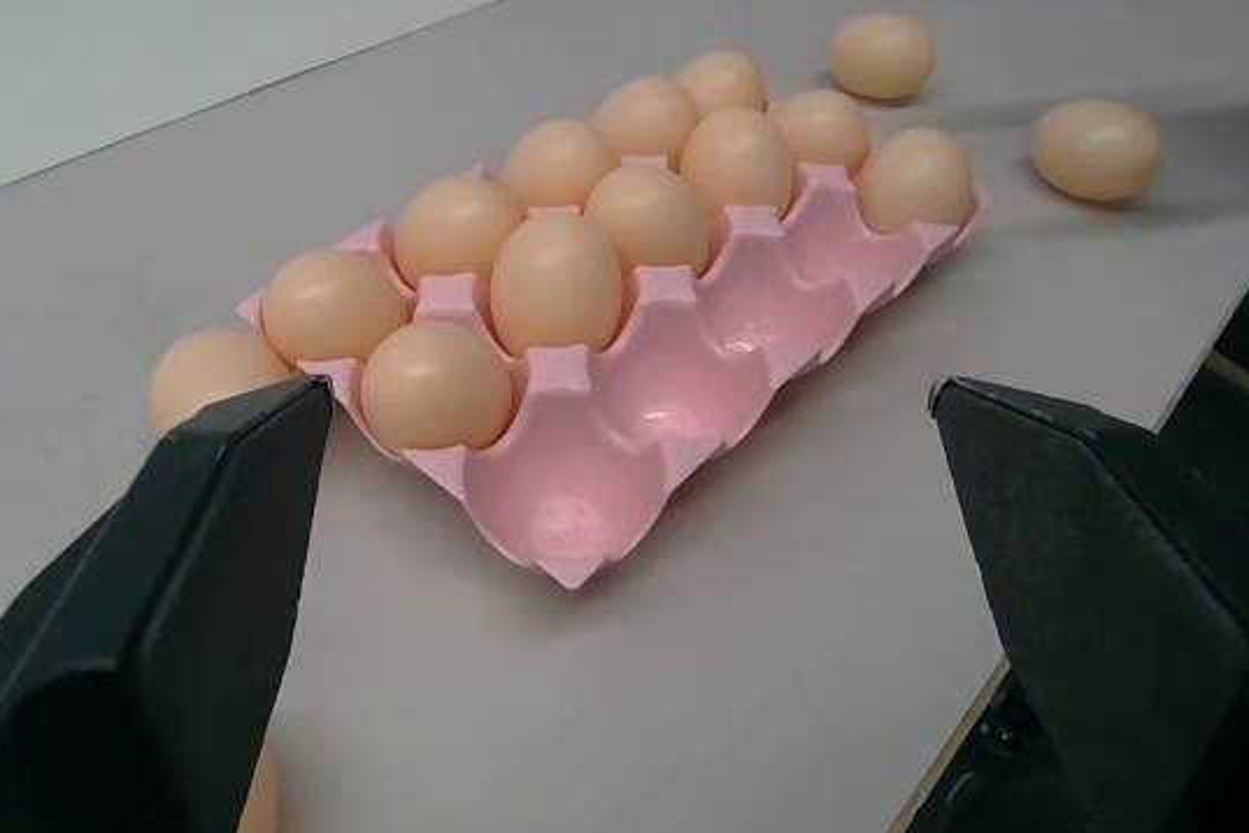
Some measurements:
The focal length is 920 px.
Input: Which 3D move takes the light orange egg seen at <736, 161> to the pink egg carton seen at <617, 424>, stated as camera left/right, up/down and forward/back distances? In metres, please. Round it. Positive means right and down and forward. Format: JSON
Output: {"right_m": -0.04, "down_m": 0.08, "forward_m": -0.06}
Input: Considering only width, is the light orange egg narrow enough to pass between fingers opened to 0.082 meters? Format: JSON
Output: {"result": true}
